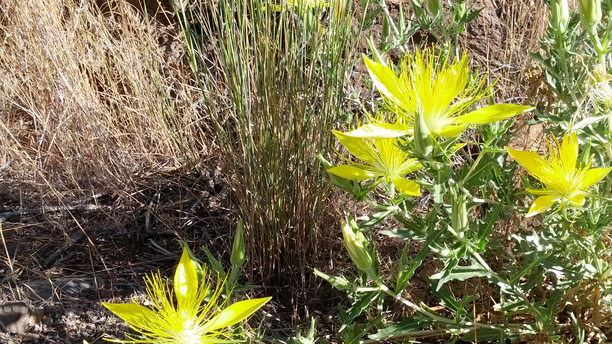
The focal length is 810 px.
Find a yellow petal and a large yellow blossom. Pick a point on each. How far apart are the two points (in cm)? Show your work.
Yellow petal: at (492, 114), depth: about 51.1 cm
Large yellow blossom: at (431, 98), depth: about 52.4 cm
Gap across the image: about 4.0 cm
Depth gap = 52.4 - 51.1 = 1.3 cm
Distance = sqrt(gap across the image^2 + depth gap^2) = sqrt(4.0^2 + 1.3^2) = 4.2 cm
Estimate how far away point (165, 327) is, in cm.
52.8
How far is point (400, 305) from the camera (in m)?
0.73
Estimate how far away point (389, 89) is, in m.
0.53
